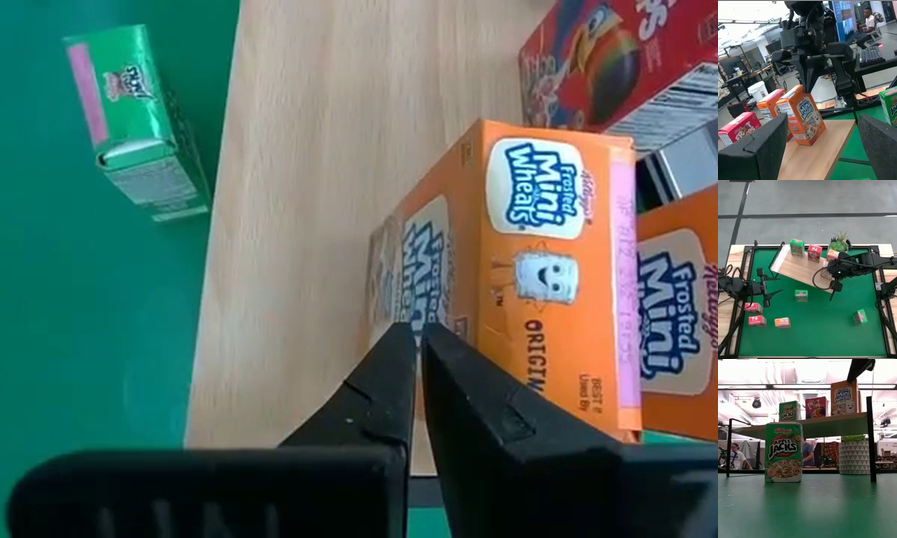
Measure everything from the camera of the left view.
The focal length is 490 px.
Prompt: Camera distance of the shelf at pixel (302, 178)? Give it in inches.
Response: 9

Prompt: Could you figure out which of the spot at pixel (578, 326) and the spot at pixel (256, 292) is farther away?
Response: spot at pixel (256, 292)

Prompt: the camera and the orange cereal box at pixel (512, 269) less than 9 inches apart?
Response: Yes

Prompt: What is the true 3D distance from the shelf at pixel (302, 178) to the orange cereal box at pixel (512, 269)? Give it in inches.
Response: 6

